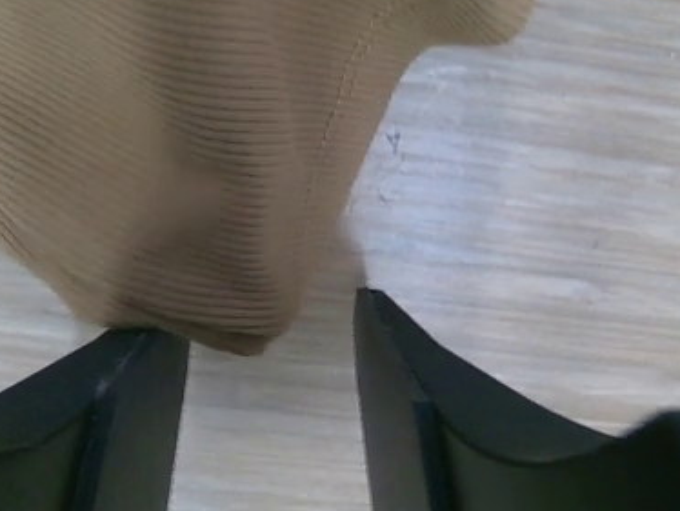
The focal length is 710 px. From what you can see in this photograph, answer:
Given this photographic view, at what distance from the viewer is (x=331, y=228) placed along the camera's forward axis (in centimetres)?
14.8

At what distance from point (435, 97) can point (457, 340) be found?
0.055 metres

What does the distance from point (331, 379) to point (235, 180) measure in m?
0.058

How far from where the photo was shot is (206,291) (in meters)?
0.133

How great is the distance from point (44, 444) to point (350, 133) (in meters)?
0.087

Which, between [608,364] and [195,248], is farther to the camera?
[608,364]

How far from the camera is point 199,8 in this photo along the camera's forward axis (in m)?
0.111

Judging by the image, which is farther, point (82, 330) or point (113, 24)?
point (82, 330)

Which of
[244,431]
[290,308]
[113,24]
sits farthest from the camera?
[244,431]

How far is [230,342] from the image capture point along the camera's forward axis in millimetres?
140

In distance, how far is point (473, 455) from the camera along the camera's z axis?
6.7cm

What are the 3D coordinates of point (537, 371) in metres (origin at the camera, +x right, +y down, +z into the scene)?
(0.045, 0.027, 0.169)

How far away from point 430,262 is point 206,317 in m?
0.051

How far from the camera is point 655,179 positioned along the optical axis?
0.515 ft

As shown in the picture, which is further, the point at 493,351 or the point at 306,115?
the point at 493,351

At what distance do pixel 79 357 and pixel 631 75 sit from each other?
12.0 centimetres

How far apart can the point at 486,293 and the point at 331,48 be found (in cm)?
6.6

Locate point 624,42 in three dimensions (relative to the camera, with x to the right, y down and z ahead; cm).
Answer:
(5.7, -4.3, 14.6)

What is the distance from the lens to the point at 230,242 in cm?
13.0

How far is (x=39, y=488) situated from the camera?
55mm

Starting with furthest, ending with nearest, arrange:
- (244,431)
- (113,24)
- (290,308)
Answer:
(244,431)
(290,308)
(113,24)

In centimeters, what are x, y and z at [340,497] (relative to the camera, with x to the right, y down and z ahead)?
(0.0, 5.8, 17.4)

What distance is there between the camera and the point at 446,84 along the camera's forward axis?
143 mm
